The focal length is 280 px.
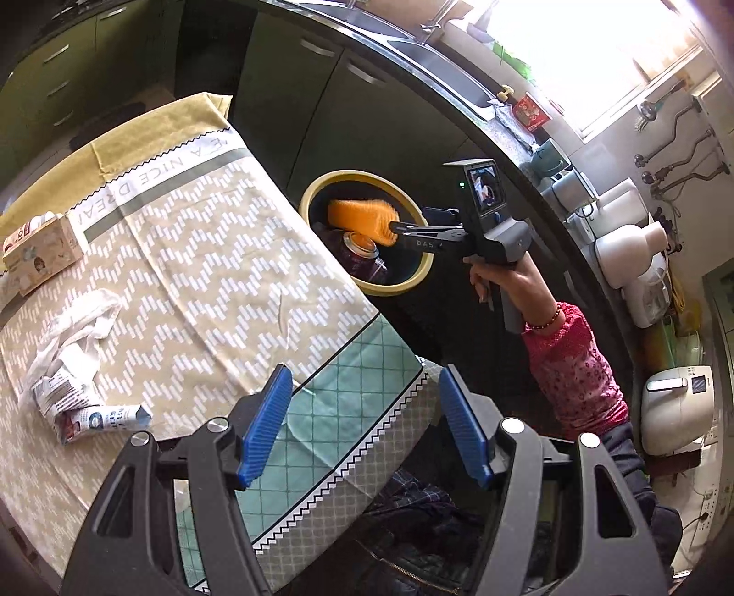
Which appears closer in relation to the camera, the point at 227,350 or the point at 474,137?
the point at 227,350

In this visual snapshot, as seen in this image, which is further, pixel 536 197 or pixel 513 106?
pixel 513 106

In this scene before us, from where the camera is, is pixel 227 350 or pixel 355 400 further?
pixel 355 400

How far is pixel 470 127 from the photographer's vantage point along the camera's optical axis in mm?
512

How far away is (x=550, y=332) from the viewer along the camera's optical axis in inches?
10.98

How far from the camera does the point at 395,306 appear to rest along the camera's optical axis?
1168 millimetres

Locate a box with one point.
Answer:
(41, 252)

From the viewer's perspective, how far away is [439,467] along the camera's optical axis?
946 mm

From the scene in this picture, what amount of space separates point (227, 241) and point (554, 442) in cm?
31.3

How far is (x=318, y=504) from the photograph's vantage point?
0.220 m

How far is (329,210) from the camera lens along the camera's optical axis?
0.459 metres

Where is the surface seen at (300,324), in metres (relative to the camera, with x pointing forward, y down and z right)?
(0.280, 0.024, -0.065)

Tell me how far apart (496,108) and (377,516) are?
0.988 meters

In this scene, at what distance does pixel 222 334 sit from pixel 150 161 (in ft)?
0.840

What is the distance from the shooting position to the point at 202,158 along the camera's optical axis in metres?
0.288

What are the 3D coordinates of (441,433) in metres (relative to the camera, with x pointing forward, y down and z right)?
(1.023, 0.535, 0.310)

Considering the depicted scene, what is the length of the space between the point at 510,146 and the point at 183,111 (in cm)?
68.9

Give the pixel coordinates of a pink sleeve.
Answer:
(573, 366)

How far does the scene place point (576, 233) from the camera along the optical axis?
56.3 centimetres
